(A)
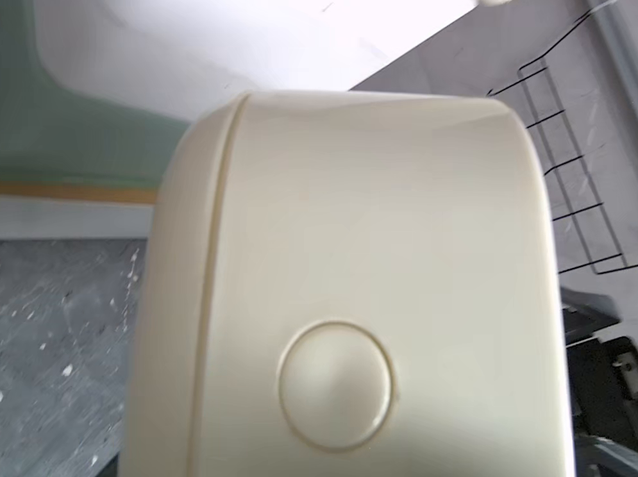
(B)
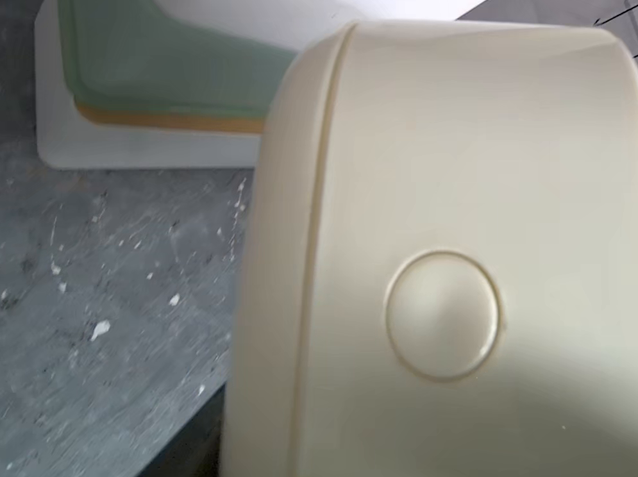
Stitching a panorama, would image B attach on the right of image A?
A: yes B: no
B
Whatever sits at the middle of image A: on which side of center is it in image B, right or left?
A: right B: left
A
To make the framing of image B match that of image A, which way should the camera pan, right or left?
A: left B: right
B
